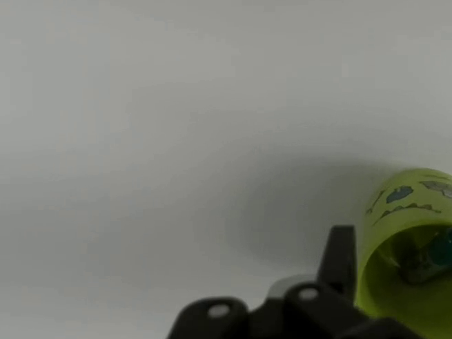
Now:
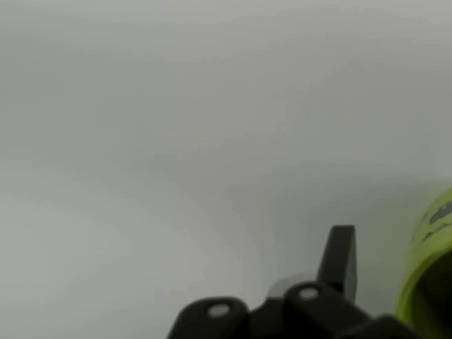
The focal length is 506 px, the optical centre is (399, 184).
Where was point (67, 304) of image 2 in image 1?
[27, 260]
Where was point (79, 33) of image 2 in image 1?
[43, 34]
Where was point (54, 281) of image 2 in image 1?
[15, 240]
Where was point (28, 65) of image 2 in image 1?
out of view
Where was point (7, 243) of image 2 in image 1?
out of view
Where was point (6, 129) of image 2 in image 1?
out of view
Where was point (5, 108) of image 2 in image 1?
out of view
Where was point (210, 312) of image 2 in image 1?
on the gripper
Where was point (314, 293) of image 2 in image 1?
on the gripper
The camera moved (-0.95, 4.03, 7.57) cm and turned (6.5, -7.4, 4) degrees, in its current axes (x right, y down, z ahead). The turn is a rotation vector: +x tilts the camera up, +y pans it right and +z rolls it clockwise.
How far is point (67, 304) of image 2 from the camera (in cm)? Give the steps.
Match in image 1: (27, 260)
Lens distortion: small
Without the rotation = (27, 260) rotated by (-6.5, 7.4, -4) degrees = (119, 334)
Parallax in x = 119 - 67 = 52 px
Pixels from centre = 119 - 399 = -280 px
Depth = (focal length * move right - pixels from centre * move ahead) / parallax = (506 * (-0.95) - (-280) * 7.57) / 52 = (-480.7 - (-2119.6)) / 52 = 1638.9 / 52 = 31.5 cm
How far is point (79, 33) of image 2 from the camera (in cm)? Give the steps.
Match in image 1: (43, 34)
Lens distortion: small
Without the rotation = (43, 34) rotated by (-6.5, 7.4, -4) degrees = (133, 124)
Parallax in y = 124 - 33 = 91 px
Pixels from centre = 124 - 184 = -60 px
Depth = (focal length * move down - pixels from centre * move ahead) / parallax = (506 * 4.03 - (-60) * 7.57) / 91 = (2039.18 - (-454.2)) / 91 = 2493.38 / 91 = 27.4 cm
